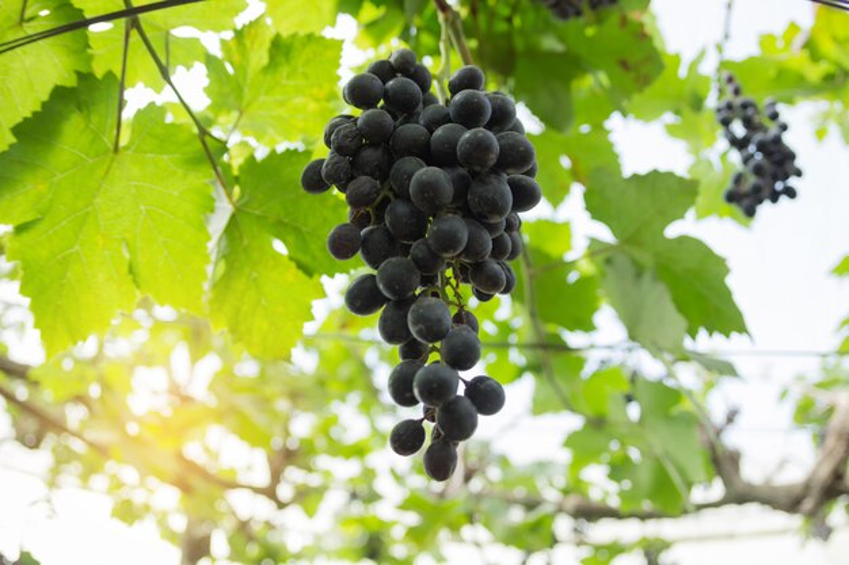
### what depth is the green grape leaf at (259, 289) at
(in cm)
49.6

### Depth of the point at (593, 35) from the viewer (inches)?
25.9

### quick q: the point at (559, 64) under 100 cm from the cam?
yes

